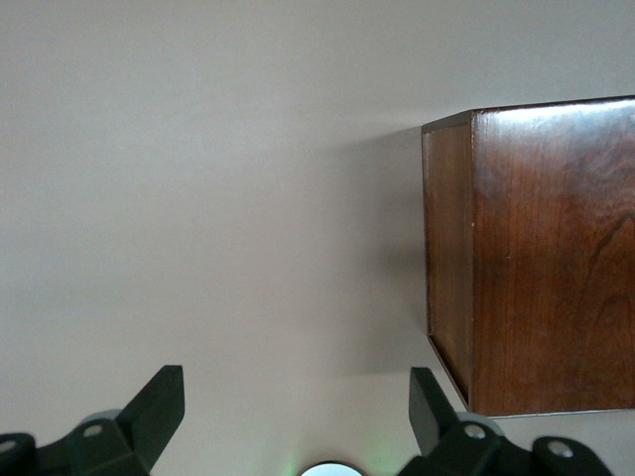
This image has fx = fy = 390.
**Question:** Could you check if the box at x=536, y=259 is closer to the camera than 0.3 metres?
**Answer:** no

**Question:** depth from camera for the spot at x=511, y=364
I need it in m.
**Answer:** 0.425 metres

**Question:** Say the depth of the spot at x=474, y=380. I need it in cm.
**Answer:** 43.2 centimetres

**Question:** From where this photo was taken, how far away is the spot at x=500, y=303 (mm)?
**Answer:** 410 millimetres

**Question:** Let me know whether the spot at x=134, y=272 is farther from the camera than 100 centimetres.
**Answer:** no

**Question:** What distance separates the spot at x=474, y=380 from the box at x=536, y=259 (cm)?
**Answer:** 15.1 centimetres

